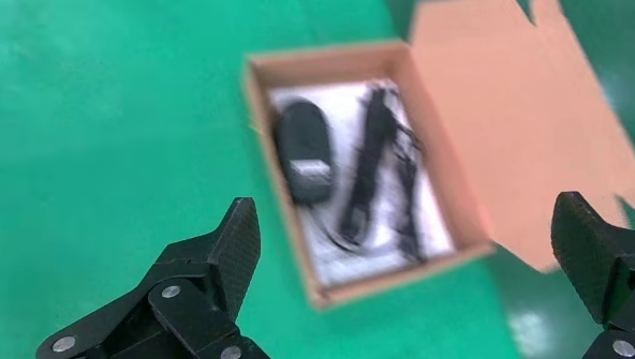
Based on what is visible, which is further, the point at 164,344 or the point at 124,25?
the point at 124,25

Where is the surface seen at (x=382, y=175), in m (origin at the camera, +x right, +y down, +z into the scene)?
(0.071, -0.005, 0.497)

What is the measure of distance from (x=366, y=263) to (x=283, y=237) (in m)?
0.084

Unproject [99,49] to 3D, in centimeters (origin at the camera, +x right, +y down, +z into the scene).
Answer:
(-21.1, -12.7, 48.6)

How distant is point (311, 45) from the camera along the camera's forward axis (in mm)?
544

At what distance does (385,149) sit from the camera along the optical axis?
20.08 inches

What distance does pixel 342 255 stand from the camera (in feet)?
1.490

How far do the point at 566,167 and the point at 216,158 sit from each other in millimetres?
401

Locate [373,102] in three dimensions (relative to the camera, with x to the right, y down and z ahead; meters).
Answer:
(0.065, -0.087, 0.528)

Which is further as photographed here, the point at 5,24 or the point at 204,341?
the point at 5,24

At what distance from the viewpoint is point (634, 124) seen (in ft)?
1.906

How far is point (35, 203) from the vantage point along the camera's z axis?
0.418 m

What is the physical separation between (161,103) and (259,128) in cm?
9.5

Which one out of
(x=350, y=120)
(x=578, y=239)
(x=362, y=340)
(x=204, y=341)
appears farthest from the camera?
(x=350, y=120)

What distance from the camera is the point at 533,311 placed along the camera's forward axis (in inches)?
18.90

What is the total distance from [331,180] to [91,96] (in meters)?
0.237

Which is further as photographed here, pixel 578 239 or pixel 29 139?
pixel 29 139

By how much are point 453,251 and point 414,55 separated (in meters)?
0.223

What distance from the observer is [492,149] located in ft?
1.705

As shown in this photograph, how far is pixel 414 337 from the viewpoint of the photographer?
1.445 ft

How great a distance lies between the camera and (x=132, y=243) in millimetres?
420

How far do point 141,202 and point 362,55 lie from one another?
26.5 centimetres

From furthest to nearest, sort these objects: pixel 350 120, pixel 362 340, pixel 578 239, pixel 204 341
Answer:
pixel 350 120, pixel 362 340, pixel 578 239, pixel 204 341
